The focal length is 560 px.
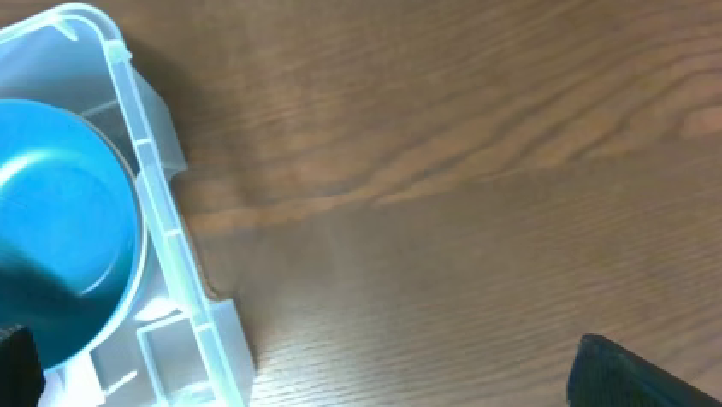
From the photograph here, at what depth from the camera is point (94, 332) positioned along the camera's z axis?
1.064 feet

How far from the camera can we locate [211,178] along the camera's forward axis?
0.41 metres

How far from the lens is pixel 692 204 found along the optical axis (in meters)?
0.42

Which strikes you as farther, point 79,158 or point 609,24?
point 609,24

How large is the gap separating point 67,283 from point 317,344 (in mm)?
184

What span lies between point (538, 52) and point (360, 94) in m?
0.13

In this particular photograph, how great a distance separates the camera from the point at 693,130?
0.42 metres

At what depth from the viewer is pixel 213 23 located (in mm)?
415

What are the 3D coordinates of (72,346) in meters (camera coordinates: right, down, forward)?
(-0.173, 0.086, 0.319)

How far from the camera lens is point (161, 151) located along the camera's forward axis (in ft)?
1.00

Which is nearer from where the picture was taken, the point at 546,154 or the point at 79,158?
the point at 79,158

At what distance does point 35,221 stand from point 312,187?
201mm

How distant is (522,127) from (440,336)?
0.533ft

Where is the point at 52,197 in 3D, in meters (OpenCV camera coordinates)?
(-0.220, -0.004, 0.372)

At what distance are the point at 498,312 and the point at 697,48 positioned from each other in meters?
0.24

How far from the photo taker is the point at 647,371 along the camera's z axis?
0.08m

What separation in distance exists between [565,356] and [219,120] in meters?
0.30

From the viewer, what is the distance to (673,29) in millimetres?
422

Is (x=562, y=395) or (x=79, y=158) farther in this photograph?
(x=562, y=395)

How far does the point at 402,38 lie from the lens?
41.8 cm

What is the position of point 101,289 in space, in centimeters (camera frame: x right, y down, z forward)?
(-18.1, 6.1, 37.3)
